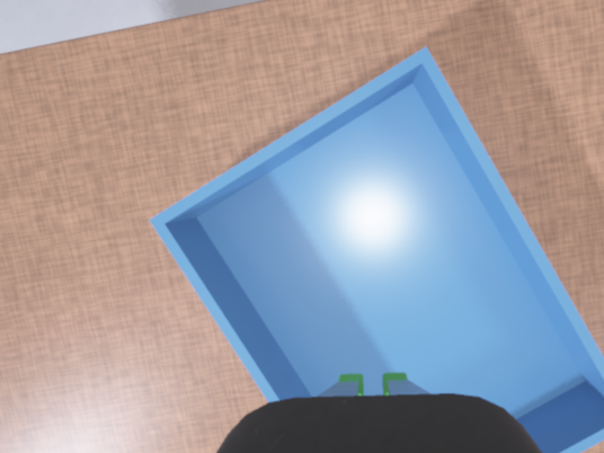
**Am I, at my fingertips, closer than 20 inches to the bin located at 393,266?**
Yes.

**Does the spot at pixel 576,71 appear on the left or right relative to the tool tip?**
Right, judging by the image.

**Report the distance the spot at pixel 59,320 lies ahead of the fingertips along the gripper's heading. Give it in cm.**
20.0 centimeters.

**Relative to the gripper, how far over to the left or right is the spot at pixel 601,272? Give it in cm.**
Roughly 18.7 centimeters to the right for the spot at pixel 601,272.

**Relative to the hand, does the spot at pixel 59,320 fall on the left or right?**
Pretty sure it's left.

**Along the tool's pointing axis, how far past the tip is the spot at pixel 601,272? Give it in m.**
0.199 meters ahead.

